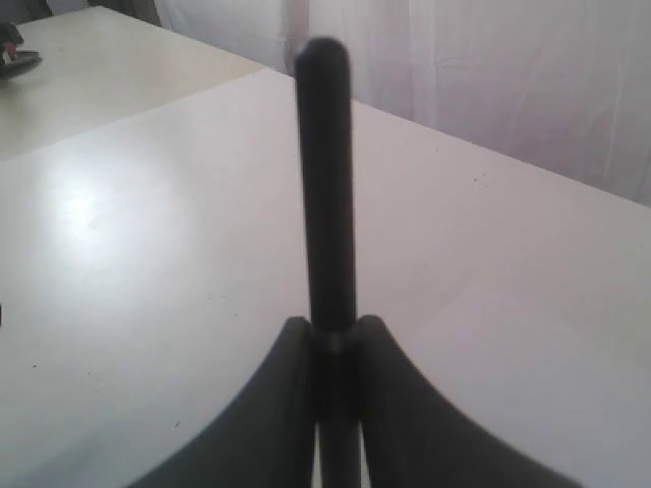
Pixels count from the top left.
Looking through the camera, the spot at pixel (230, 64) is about 120.6cm away.
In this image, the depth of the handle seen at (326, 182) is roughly 8.8cm.
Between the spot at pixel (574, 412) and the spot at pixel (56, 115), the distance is 104.6cm.
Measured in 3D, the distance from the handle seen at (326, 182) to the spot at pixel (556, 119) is 72.6cm.
